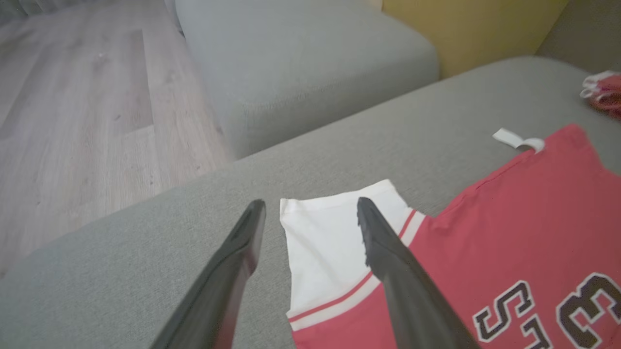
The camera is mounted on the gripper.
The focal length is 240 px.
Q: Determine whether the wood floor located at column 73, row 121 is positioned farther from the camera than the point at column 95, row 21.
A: nope
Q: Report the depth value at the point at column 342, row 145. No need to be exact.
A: 33 cm
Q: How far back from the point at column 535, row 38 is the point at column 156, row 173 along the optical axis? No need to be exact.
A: 22 cm
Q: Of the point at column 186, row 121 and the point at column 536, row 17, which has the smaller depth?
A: the point at column 536, row 17
